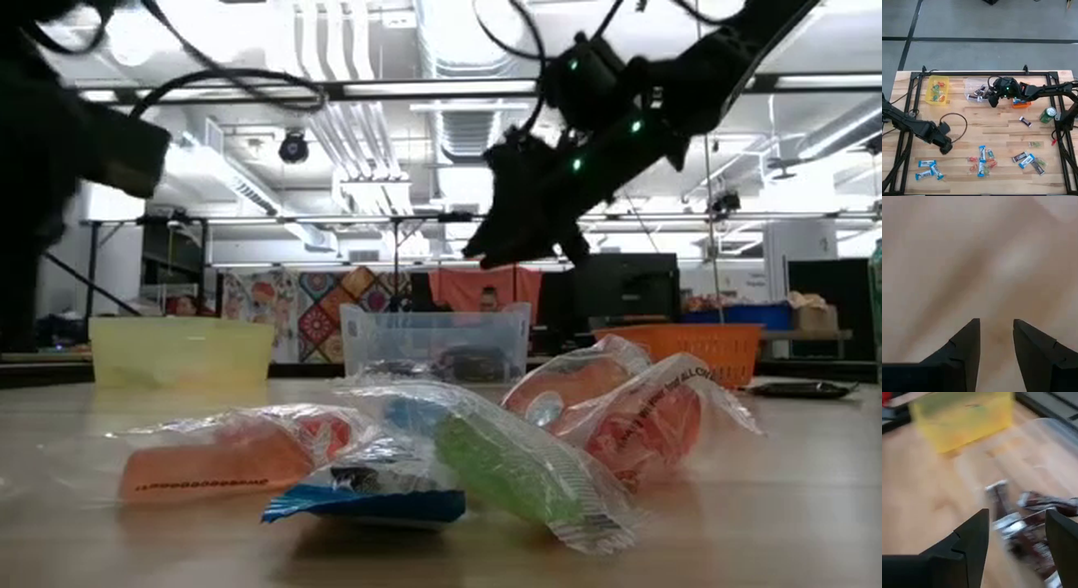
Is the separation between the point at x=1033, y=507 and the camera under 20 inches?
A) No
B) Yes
B) Yes

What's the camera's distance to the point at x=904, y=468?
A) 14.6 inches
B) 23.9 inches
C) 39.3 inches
A) 14.6 inches

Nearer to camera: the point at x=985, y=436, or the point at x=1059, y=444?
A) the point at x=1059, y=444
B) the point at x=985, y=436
A) the point at x=1059, y=444

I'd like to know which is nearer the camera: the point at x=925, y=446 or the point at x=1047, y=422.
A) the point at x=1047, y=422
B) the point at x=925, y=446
A) the point at x=1047, y=422

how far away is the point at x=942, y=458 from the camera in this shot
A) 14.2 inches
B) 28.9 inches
A) 14.2 inches

